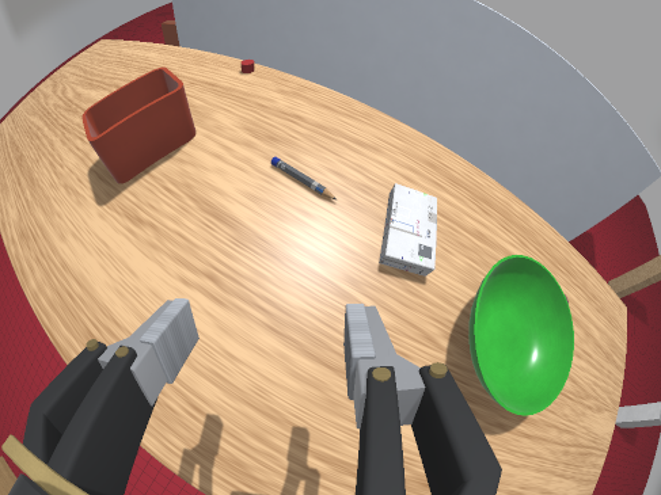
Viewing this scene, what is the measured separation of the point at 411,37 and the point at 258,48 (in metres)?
0.506

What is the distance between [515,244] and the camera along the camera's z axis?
0.316 meters

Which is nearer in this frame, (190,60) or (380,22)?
(190,60)

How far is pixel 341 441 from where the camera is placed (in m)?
0.194

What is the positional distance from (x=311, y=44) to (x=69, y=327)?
83.7 cm

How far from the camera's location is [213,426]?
0.182m

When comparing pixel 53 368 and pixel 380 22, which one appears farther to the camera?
pixel 53 368

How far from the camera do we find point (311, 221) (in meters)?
0.279

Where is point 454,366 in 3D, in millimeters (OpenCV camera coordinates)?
(126, 121, 236)

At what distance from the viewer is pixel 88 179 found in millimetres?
258

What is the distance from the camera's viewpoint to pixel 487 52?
16.55 inches

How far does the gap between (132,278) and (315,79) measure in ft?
2.520

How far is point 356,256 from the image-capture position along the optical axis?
0.270 m

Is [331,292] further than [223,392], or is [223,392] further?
[331,292]

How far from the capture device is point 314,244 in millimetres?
268

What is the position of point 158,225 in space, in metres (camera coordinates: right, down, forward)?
(-0.186, -0.024, 0.249)

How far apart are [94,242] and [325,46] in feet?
2.394
